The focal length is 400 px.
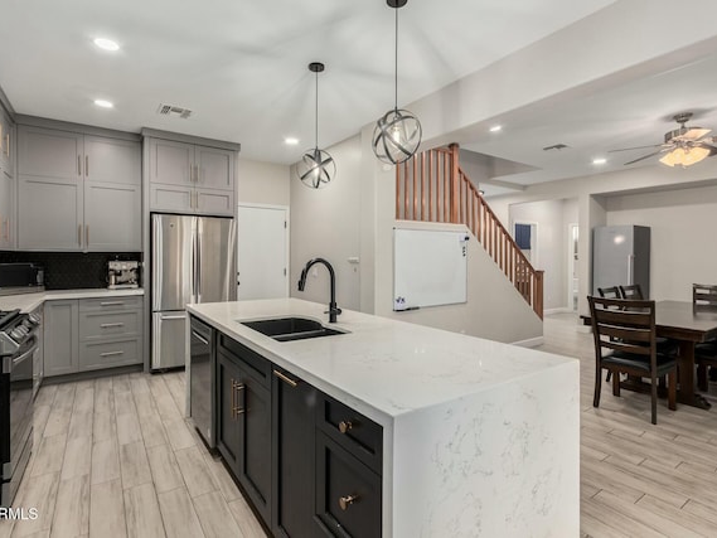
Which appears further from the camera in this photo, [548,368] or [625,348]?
[625,348]

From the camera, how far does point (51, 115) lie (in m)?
3.91

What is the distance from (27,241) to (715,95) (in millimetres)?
6498

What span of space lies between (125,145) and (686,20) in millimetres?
4853

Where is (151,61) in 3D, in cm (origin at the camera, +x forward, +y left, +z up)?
(289, 149, 150)

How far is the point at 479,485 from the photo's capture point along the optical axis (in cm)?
118

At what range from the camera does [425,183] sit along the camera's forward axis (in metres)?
4.78

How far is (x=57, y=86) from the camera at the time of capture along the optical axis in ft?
10.7

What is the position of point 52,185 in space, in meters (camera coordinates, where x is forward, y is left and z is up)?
(4.04, 3.11, 0.84)

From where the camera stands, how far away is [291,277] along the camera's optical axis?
5.95 m

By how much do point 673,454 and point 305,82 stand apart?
370cm

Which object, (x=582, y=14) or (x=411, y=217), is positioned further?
(x=411, y=217)

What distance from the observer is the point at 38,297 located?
3588 millimetres

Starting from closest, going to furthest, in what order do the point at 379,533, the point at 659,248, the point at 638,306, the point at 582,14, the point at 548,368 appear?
the point at 379,533 < the point at 548,368 < the point at 582,14 < the point at 638,306 < the point at 659,248

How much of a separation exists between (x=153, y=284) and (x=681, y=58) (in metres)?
4.63

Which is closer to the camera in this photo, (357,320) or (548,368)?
(548,368)

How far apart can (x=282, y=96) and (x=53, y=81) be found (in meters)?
1.80

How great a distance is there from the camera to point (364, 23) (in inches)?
95.8

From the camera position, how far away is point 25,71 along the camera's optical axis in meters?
3.00

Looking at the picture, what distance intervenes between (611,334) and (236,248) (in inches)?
155

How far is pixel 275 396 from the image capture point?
166cm

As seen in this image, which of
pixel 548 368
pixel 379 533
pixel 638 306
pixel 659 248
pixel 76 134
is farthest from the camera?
pixel 659 248

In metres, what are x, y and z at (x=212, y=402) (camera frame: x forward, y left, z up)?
(2.44, 0.89, -0.81)
